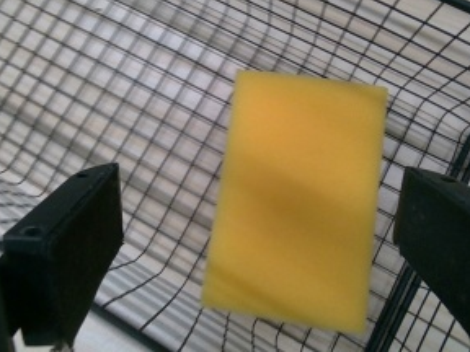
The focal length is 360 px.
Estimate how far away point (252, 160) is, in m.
0.153
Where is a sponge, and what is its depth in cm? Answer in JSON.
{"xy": [296, 201], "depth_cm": 14.7}
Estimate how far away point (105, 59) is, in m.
0.211
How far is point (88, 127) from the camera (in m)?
0.203
